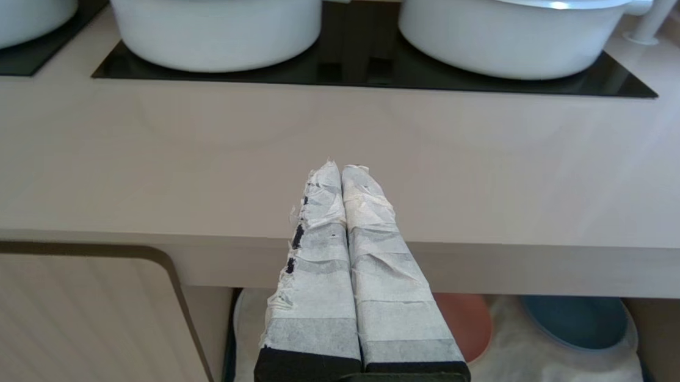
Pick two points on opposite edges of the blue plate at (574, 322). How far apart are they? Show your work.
Real size ≈ 17.6 cm
Edges: (535, 321), (628, 324)
Size in the image = √((628 - 535)² + (324 - 321)²) = 93 px
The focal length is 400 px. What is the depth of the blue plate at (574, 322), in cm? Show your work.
Depth = focal length · real size / size in the image = 400 · 17.6 / 93 = 75.7 cm
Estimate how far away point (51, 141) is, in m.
0.455
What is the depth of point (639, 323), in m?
0.766
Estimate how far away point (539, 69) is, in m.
0.564
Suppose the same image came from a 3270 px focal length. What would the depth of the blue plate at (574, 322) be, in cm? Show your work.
Depth = focal length · real size / size in the image = 3270 · 17.6 / 93 = 618.8 cm
